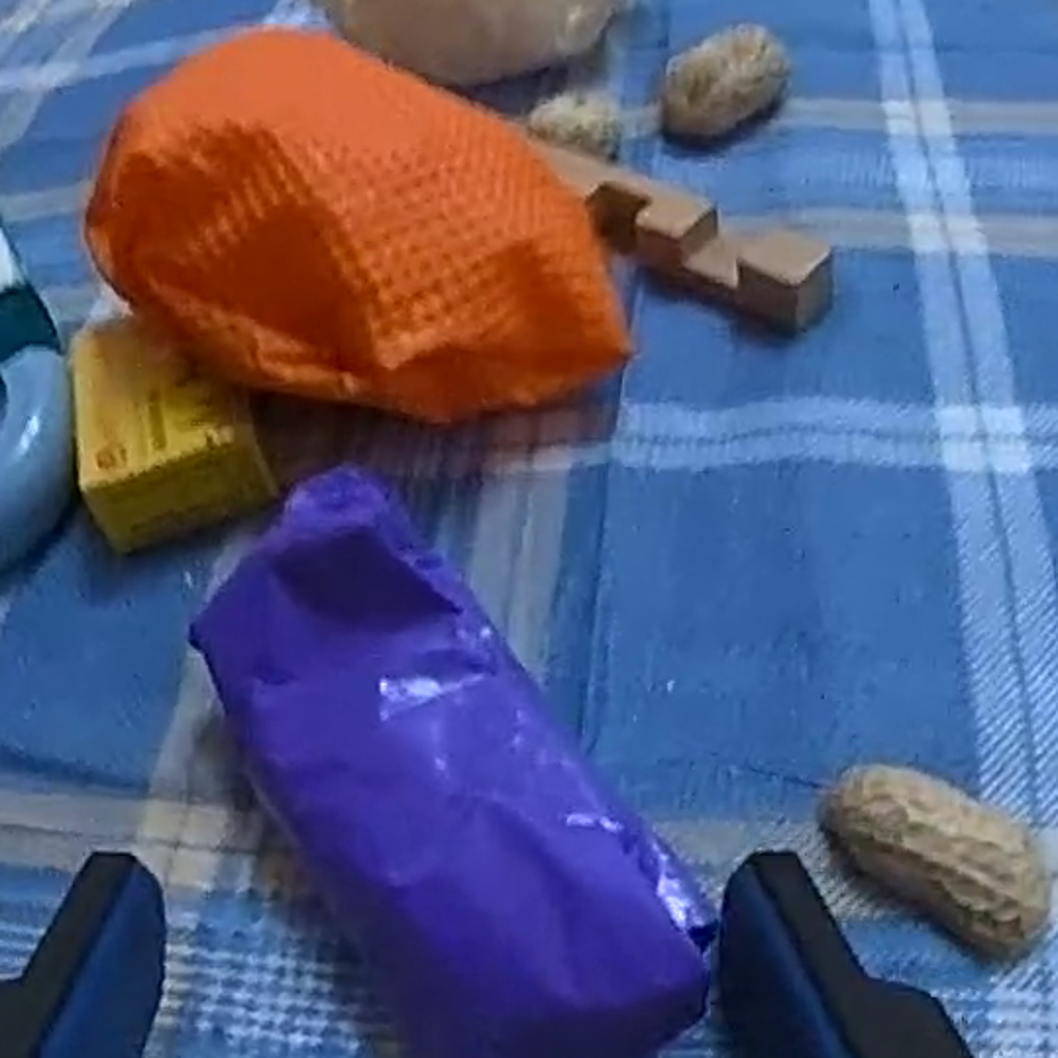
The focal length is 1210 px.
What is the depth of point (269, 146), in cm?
15.9
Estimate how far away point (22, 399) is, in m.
0.188
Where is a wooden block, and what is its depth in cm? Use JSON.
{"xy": [717, 256], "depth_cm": 19.0}
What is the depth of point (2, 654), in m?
0.179
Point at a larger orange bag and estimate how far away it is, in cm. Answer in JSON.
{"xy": [348, 230], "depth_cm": 15.7}
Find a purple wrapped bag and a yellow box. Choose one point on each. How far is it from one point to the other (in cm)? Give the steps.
Purple wrapped bag: at (448, 815), depth ≈ 12.0 cm
Yellow box: at (161, 432), depth ≈ 17.6 cm
Offset across the image ≈ 6.2 cm
Depth offset = 17.6 - 12.0 = 5.6 cm
Total distance = √(offset across the image² + depth offset²) = √(6.2² + 5.6²) = 8.4 cm
